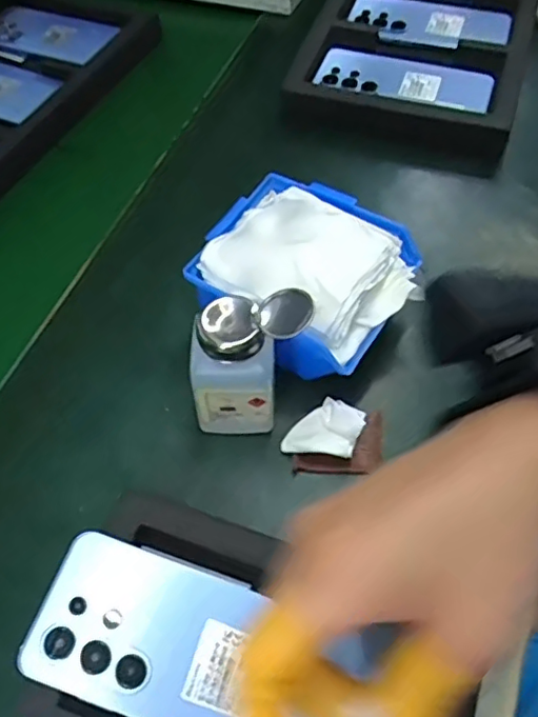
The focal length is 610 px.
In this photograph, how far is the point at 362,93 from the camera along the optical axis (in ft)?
1.995

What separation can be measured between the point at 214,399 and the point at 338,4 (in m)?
0.542

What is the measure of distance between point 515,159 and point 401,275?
0.212 metres

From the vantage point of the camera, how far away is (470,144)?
0.584 m

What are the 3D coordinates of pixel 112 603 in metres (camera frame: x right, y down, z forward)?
(-0.085, 0.133, 0.332)

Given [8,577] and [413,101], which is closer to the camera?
[8,577]

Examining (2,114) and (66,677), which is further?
(2,114)

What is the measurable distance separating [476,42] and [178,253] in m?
0.393

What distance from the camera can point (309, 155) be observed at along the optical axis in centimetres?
61.4

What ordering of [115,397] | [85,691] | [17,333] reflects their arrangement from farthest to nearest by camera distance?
1. [17,333]
2. [115,397]
3. [85,691]

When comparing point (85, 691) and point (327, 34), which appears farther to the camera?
point (327, 34)

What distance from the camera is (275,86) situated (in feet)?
1.977

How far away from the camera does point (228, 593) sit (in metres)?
0.339

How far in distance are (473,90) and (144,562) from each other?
544 millimetres

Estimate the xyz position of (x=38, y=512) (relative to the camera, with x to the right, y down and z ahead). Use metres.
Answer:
(-0.150, 0.100, 0.397)

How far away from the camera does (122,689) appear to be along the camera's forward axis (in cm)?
31.2

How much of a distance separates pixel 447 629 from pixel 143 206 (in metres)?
0.474

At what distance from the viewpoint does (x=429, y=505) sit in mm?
193

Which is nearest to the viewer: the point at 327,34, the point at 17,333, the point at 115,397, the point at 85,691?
the point at 85,691

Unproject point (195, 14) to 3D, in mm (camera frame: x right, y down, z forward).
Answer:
(-92, -427, 766)

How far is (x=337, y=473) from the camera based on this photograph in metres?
0.411

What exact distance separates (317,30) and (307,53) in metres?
0.051

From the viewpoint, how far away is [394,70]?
2.111 ft
